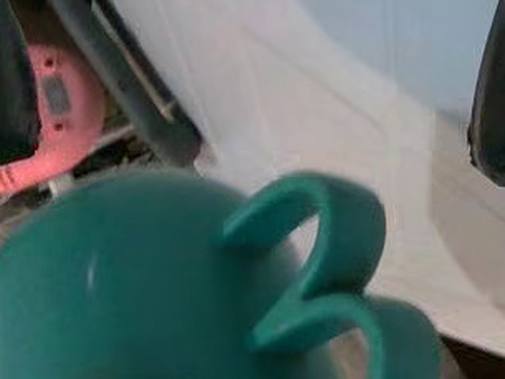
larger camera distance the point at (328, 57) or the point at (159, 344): The point at (328, 57).
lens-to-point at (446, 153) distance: 19.4 cm.
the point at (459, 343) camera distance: 37.5 cm.
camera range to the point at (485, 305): 23.3 cm.
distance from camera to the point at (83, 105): 61.5 cm.
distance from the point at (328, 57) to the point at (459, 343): 22.1 cm.
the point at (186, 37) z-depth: 37.7 cm.
